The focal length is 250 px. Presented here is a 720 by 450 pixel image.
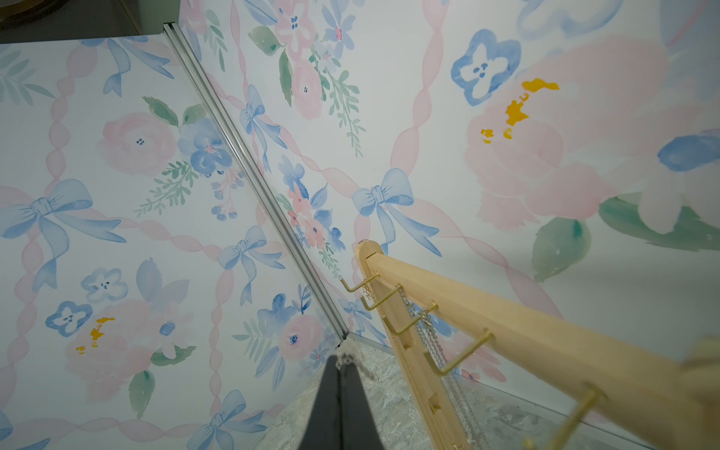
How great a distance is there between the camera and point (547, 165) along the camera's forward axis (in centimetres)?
25.7

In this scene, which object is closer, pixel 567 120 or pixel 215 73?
pixel 567 120

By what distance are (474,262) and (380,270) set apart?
0.705 ft

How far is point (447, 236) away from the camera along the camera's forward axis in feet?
1.263

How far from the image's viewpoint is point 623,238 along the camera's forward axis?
0.795 ft

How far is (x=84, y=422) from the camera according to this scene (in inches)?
19.80

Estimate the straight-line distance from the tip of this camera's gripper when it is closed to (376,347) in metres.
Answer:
0.651

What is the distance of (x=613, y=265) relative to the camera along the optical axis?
0.845 ft

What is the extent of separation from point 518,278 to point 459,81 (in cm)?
24.6

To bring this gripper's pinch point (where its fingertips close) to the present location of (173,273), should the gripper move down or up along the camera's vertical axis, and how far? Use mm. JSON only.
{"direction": "down", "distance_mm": 60}

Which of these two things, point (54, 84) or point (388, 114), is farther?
point (54, 84)

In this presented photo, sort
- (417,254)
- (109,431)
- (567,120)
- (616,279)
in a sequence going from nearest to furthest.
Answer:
(567,120) < (616,279) < (417,254) < (109,431)

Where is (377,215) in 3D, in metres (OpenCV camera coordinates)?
(0.062, -0.018, 0.475)

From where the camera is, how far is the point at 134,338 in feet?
1.837

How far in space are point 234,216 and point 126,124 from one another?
0.307m

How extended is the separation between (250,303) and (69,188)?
0.454 m

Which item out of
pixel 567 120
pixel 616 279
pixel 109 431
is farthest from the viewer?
pixel 109 431

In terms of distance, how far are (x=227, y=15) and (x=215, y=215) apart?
425 millimetres

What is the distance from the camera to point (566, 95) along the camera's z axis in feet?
0.737

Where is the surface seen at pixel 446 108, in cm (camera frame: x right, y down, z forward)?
(12.3, -13.1, 30.2)

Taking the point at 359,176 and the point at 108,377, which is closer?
the point at 359,176

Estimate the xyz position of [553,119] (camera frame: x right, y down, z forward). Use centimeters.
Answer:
(19.8, -9.4, 23.8)

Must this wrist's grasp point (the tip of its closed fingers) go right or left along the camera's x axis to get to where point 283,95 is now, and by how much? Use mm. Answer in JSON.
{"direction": "left", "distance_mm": 123}

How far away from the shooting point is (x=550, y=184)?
263 mm

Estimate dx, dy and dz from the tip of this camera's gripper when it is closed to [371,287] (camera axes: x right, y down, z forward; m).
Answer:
(0.027, 0.008, 0.162)

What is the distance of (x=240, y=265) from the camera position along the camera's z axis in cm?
70.7

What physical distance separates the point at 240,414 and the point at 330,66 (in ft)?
2.603
